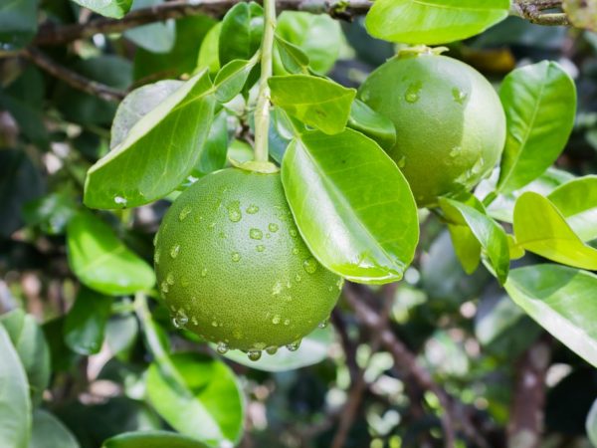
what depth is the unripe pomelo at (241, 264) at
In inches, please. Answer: About 25.0 inches.
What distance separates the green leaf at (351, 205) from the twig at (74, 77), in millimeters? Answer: About 444 millimeters.
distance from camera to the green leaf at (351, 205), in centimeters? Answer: About 65.9 centimeters.
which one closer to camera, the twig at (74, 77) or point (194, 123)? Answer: Point (194, 123).
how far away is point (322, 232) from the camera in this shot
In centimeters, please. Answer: About 64.1 centimeters.
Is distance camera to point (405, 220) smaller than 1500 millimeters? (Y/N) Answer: Y.
